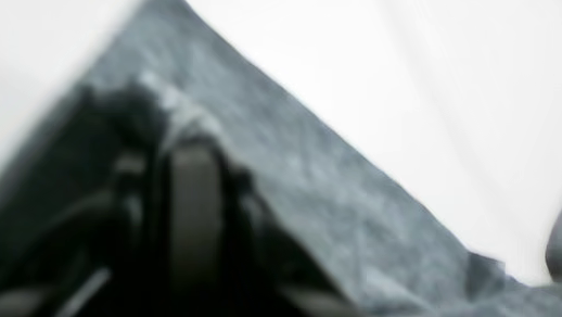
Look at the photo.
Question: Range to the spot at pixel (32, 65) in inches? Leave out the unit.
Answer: 11.0

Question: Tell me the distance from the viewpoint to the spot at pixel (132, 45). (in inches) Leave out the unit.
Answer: 12.3

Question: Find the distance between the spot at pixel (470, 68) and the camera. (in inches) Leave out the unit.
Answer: 17.3

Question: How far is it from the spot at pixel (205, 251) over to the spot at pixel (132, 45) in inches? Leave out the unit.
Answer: 9.3

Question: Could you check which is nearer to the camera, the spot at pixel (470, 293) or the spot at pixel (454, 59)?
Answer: spot at pixel (470, 293)

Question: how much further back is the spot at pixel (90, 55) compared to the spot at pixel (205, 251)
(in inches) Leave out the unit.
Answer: 7.8

